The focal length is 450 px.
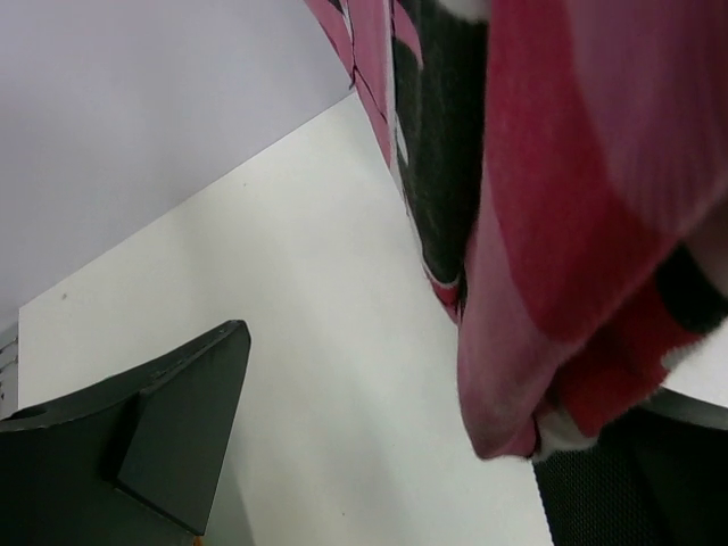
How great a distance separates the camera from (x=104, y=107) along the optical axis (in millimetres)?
422

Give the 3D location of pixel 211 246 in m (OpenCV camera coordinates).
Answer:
(-0.170, -0.029, 0.476)

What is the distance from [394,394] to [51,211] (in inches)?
16.17

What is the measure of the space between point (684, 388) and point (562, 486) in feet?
0.756

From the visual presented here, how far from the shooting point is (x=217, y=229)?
1.594 feet

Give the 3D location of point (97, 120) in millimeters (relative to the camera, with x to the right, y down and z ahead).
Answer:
(-265, -149, 427)

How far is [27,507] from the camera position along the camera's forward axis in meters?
0.062

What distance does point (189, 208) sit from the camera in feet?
1.700

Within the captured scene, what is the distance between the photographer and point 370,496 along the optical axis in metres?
0.302

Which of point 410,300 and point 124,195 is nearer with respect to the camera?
point 410,300

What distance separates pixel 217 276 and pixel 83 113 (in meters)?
0.198

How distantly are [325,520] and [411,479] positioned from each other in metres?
0.066

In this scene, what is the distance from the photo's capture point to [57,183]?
450mm

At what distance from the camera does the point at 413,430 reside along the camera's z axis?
315 millimetres

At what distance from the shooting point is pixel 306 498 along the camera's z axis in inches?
12.38

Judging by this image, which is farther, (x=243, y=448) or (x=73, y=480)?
(x=243, y=448)

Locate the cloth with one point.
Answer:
[547, 228]

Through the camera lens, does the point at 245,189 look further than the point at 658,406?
Yes
